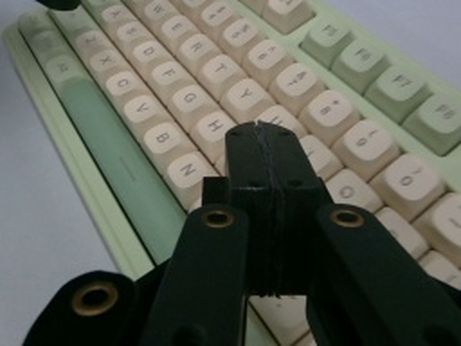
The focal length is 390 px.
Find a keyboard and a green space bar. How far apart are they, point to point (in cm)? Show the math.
Keyboard: pixel (200, 47), depth ~ 18.0 cm
Green space bar: pixel (144, 197), depth ~ 14.2 cm
Offset in the image plane ~ 6.5 cm
Depth offset = 18.0 - 14.2 = 3.8 cm
Total distance = sqrt(offset in the image plane**2 + depth offset**2) = sqrt(6.5**2 + 3.8**2) = 7.5 cm
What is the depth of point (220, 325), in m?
0.05
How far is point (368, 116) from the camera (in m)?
0.15
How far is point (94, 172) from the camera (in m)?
0.16
